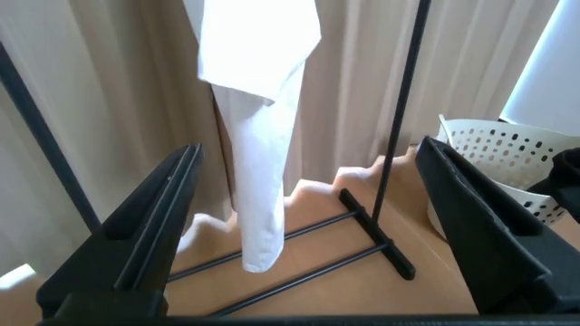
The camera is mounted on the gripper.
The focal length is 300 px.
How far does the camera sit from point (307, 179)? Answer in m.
1.224 meters or so.
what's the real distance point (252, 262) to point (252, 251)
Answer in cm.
Around 3.5 centimeters, point to point.
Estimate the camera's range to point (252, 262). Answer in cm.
56.8 centimeters from the camera.
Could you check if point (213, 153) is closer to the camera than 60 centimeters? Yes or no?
no
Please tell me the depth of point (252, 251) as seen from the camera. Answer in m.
0.546 meters or so.
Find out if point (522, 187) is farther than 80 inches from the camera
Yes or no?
no
